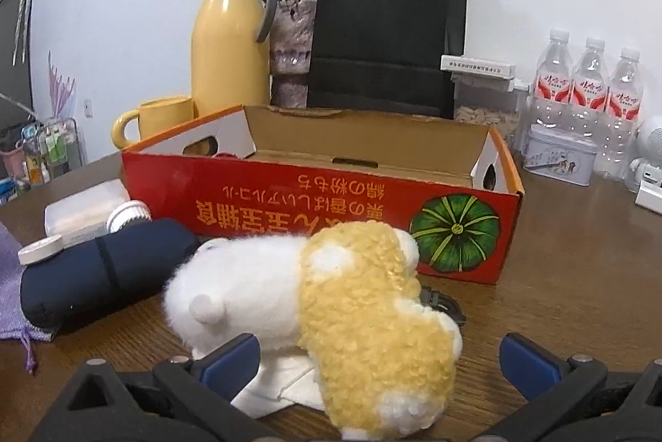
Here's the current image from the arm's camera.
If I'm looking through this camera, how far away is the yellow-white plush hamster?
4.8in
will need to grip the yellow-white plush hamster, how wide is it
1.9in
